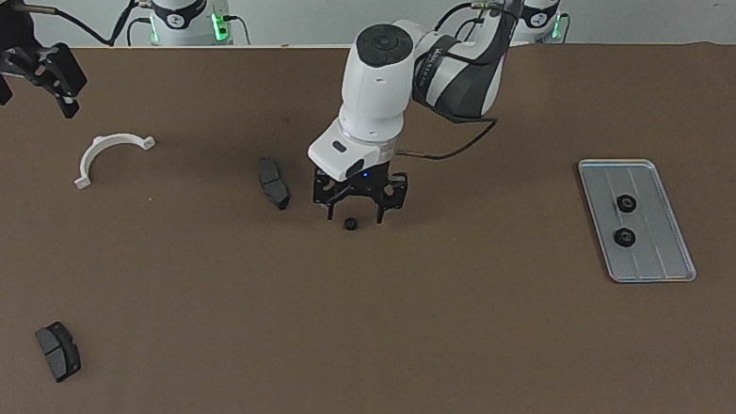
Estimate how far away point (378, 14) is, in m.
2.000
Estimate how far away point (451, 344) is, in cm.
87.4
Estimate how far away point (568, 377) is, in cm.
84.6
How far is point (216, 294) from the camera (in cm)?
91.0
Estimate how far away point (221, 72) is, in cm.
119.9
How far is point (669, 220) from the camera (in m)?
1.000
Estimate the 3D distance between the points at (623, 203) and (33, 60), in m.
0.925
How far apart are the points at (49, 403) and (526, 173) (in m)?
0.844
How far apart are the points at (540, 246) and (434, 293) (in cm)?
20.3
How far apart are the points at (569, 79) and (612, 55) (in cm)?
12.5
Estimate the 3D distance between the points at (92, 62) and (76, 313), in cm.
55.8
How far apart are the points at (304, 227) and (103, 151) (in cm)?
40.9
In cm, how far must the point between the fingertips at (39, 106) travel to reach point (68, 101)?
6.1
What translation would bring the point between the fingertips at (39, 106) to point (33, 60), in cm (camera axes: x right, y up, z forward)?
4.0, 4.3, -8.2
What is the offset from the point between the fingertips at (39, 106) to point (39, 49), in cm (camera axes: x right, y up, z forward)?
4.4, 5.7, -7.8
